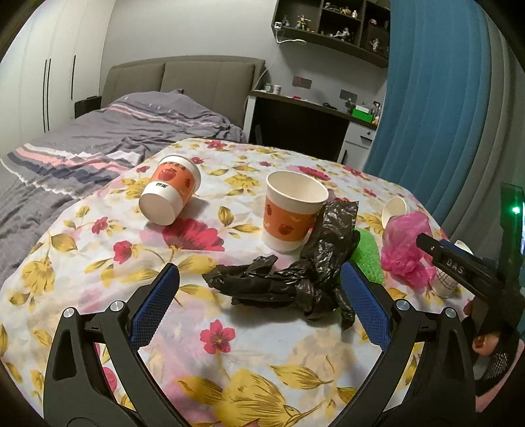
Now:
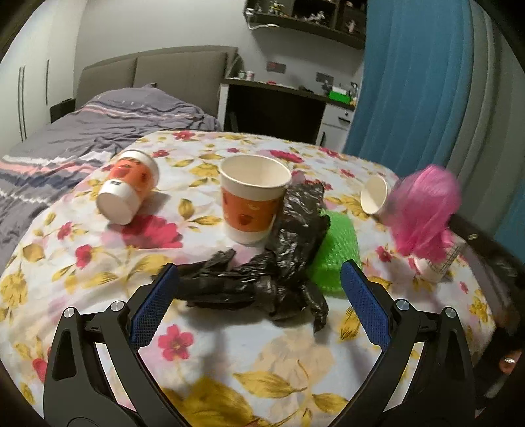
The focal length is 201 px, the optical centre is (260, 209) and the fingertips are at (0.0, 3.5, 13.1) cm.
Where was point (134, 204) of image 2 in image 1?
[178, 207]
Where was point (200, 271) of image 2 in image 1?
[247, 273]
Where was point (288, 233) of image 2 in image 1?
[326, 244]
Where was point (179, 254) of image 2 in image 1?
[223, 257]
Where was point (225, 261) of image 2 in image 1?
[269, 265]
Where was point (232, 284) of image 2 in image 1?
[277, 285]
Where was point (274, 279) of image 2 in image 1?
[312, 282]
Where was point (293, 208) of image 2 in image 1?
[331, 222]
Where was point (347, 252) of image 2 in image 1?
[373, 263]
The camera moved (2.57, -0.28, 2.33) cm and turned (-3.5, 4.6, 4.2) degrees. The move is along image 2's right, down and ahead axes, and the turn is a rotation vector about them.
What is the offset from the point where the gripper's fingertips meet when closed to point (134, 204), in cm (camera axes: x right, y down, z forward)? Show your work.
Match in image 1: (178, 207)
Lens distortion: too large to triangulate
Depth by eye ~ 19.4 cm
Right of the camera ~ -14.3 cm
Down from the camera ~ -0.6 cm
From the fingertips = (right, down, depth) - fingertips = (-14.3, -0.6, 19.4) - (0.0, 3.5, 13.1) = (-14.3, -4.1, 6.3) cm
Between the fingers? no
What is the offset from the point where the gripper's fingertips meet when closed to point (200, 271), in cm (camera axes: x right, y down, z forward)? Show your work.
Match in image 1: (247, 273)
Lens distortion: too large to triangulate
Depth by eye ~ 14.6 cm
Right of the camera ~ -4.6 cm
Down from the camera ~ 4.8 cm
From the fingertips = (right, down, depth) - fingertips = (-4.6, 4.8, 14.6) - (0.0, 3.5, 13.1) = (-4.6, 1.3, 1.5) cm
Between the fingers? maybe
